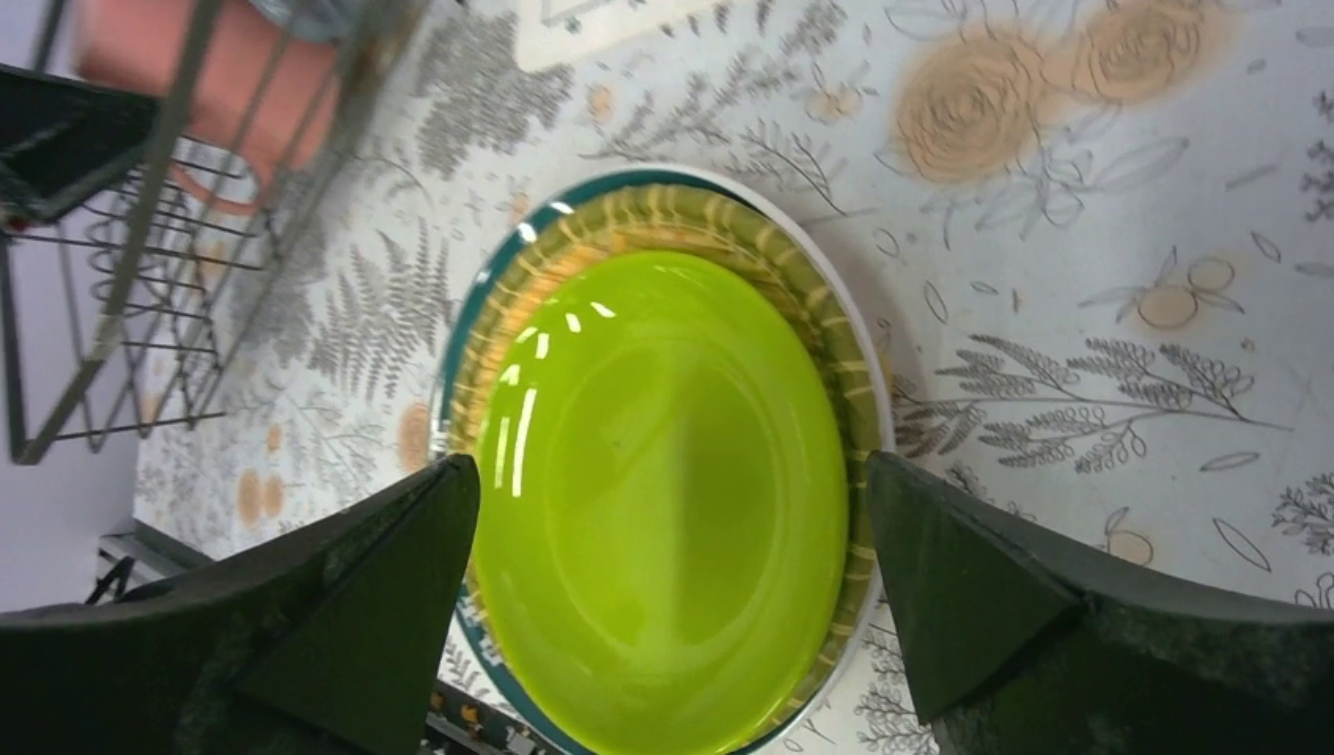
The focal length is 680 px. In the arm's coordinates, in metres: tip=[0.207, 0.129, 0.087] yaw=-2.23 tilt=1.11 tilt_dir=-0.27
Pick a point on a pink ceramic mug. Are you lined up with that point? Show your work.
Pink ceramic mug: pixel (126, 46)
Where the gripper would land if lowered vertically: (777, 465)
Error right in the picture ≈ -0.282 m
Error up in the picture ≈ 0.191 m
Picture right, in the arm's axes = (cos(yaw), sin(yaw)) = (cos(-2.23), sin(-2.23)) = (-0.612, -0.790)
Picture up, in the arm's axes = (-sin(yaw), cos(yaw)) = (0.790, -0.612)
Move = error right × picture right + error up × picture up = -0.282 × (-0.612, -0.790) + 0.191 × (0.790, -0.612) = (0.323, 0.106) m
Goal = tip + move = (0.207, 0.129) + (0.323, 0.106) = (0.530, 0.235) m
Distance to move = √(0.323² + 0.106²) = 0.340 m
Lined up (within 0.02 m)? 0.340 ≥ 0.02, so no
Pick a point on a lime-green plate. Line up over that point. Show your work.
Lime-green plate: pixel (659, 546)
Where the gripper would land if lowered vertically: (777, 465)
Error right in the picture ≈ -0.048 m
Error up in the picture ≈ -0.026 m
Picture right, in the arm's axes = (cos(yaw), sin(yaw)) = (cos(-2.23), sin(-2.23)) = (-0.612, -0.790)
Picture up, in the arm's axes = (-sin(yaw), cos(yaw)) = (0.790, -0.612)
Move = error right × picture right + error up × picture up = -0.048 × (-0.612, -0.790) + (-0.026) × (0.790, -0.612) = (0.009, 0.054) m
Goal = tip + move = (0.207, 0.129) + (0.009, 0.054) = (0.216, 0.183) m
Distance to move = √(0.009² + 0.054²) = 0.055 m
Lined up before the move (within 0.02 m)? 0.055 ≥ 0.02, so no
